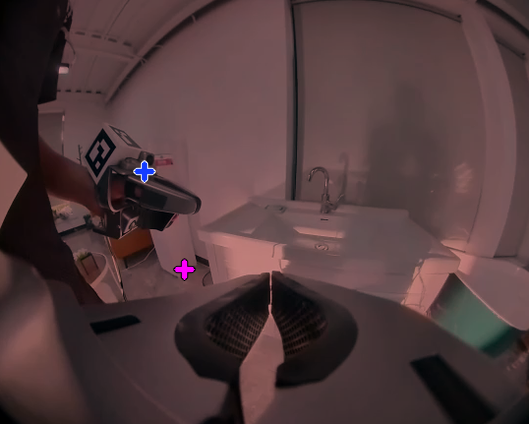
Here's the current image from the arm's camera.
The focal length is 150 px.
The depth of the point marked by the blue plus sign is 20.1 centimetres.
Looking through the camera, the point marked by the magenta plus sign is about 135.2 centimetres away.
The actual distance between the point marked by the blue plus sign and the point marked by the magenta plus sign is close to 144.6 centimetres.
